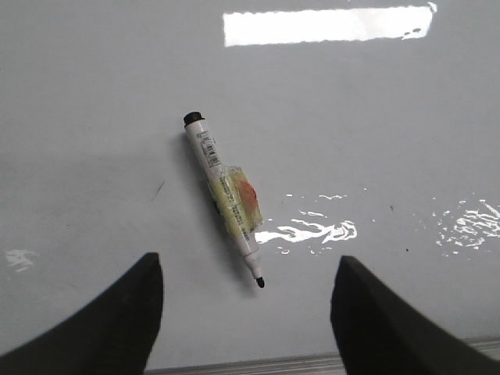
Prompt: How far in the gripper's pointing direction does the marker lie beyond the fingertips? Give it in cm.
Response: 14.3 cm

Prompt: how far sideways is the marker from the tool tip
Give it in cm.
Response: 1.6 cm to the left

